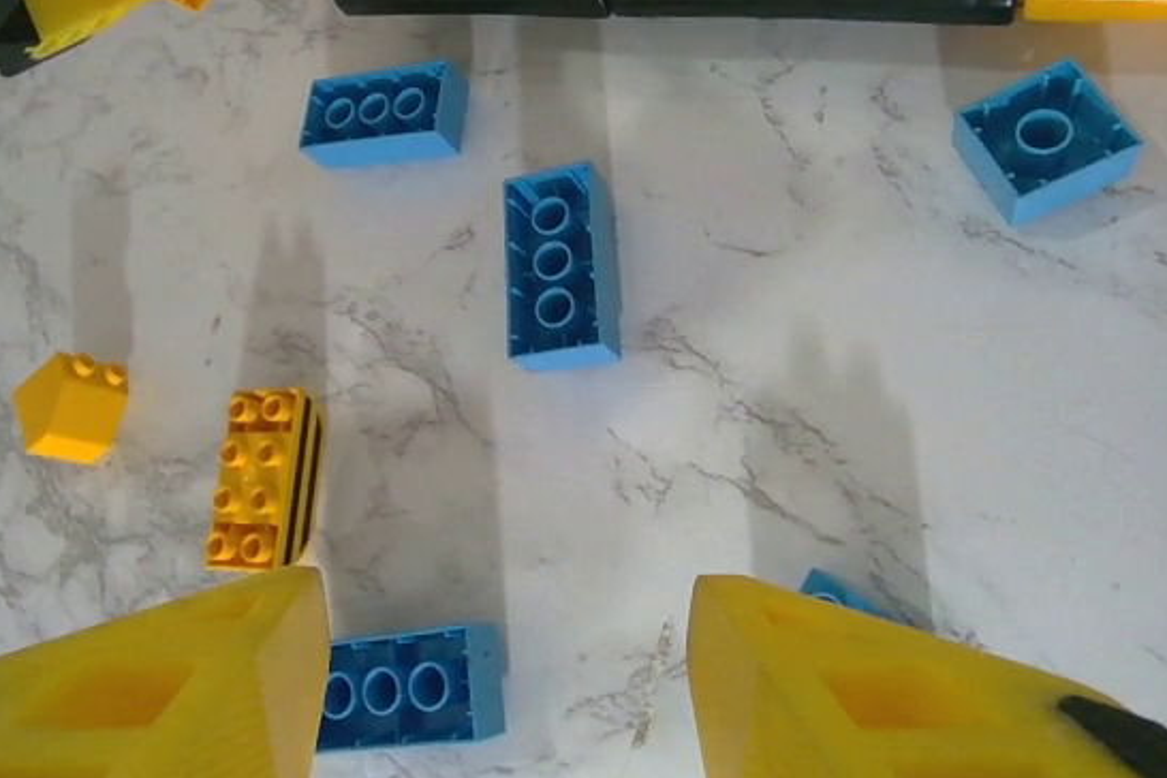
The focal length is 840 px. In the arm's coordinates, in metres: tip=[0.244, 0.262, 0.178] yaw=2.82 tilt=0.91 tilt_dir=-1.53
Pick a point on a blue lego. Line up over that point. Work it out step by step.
Blue lego: at (413, 687)
Where the gripper would land: (760, 636)
Offset right in the picture ≈ -0.096 m
Offset up in the picture ≈ -0.014 m
Picture right, in the arm's axes = (cos(yaw), sin(yaw)) = (cos(2.82), sin(2.82)) = (-0.949, 0.316)
Picture up, in the arm's axes = (-sin(yaw), cos(yaw)) = (-0.316, -0.949)
Move = offset right * picture right + offset up * picture up = -0.096 * (-0.949, 0.316) + (-0.014) * (-0.316, -0.949) = (0.096, -0.017) m
Target = tip + move = (0.244, 0.262) + (0.096, -0.017) = (0.340, 0.245) m
Distance to move = sqrt(0.096^2 + (-0.017)^2) = 0.097 m
Lined up before the move (within 0.02 m)? 0.097 >= 0.02, so no
